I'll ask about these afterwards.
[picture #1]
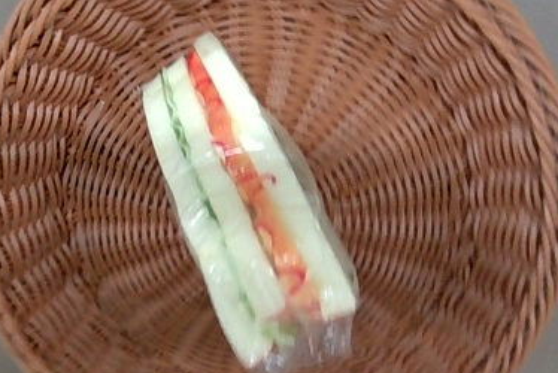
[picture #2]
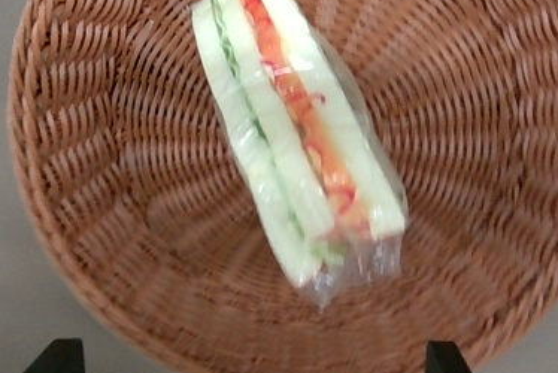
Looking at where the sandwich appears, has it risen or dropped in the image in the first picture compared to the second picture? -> dropped
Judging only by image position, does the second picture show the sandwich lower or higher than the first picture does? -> higher
